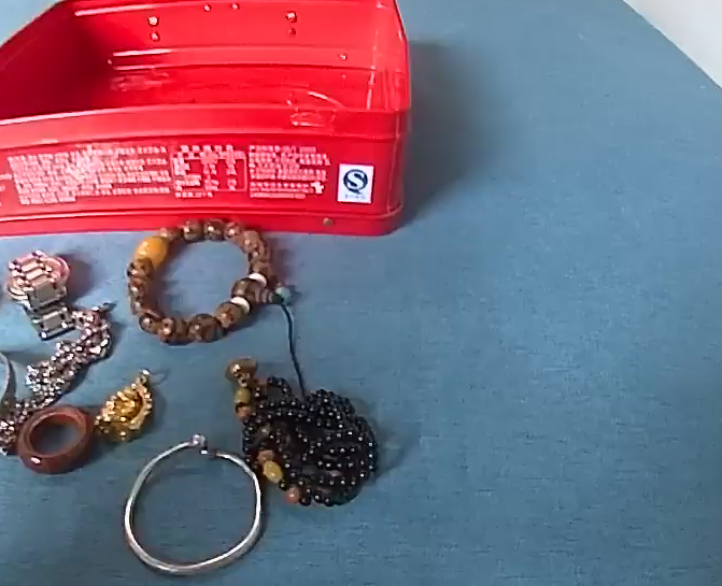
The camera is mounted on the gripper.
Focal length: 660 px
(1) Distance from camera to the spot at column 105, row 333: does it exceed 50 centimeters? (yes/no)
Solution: no
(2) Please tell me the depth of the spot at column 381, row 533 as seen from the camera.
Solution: It's 19.5 centimeters away.
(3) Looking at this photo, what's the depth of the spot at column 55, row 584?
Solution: Roughly 17.1 centimeters from the viewpoint.
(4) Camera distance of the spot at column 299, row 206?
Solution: The spot at column 299, row 206 sits about 30.7 centimeters away.
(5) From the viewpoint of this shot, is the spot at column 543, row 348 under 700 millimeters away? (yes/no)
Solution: yes
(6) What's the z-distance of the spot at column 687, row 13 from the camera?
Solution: Close to 80.0 centimeters.
